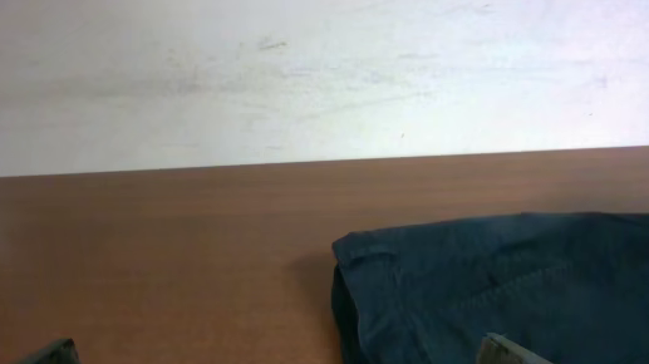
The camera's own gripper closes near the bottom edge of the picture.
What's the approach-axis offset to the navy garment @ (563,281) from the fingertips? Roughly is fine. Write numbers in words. two hundred sixteen millimetres
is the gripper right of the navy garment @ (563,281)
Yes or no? no
